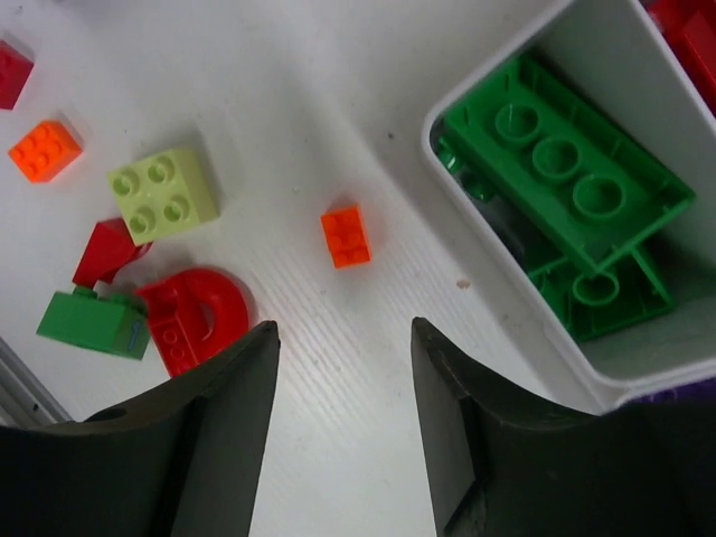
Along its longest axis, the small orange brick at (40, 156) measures 2.5 cm.
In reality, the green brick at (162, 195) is 3.6 cm wide.
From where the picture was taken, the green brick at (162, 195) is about 17.7 cm away.
